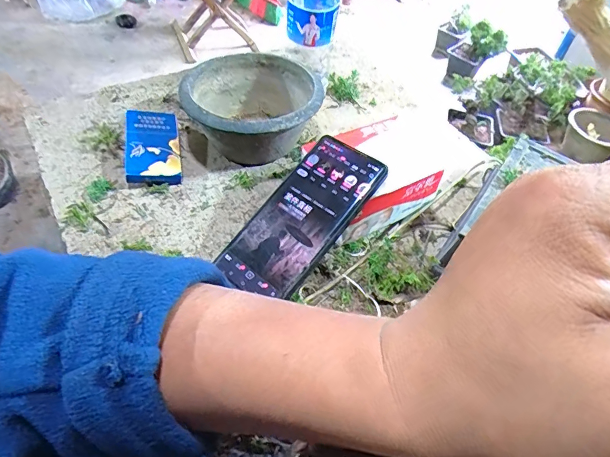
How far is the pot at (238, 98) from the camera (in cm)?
47.3
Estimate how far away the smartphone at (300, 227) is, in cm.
36.5
